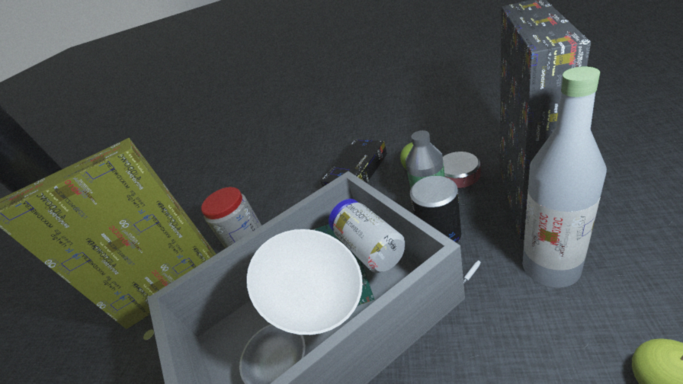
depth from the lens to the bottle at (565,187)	390 mm.
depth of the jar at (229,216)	670 mm.
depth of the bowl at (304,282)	506 mm.
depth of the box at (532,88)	414 mm.
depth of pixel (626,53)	920 mm.
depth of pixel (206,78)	1826 mm.
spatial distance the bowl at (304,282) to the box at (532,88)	385 mm.
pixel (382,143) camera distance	833 mm.
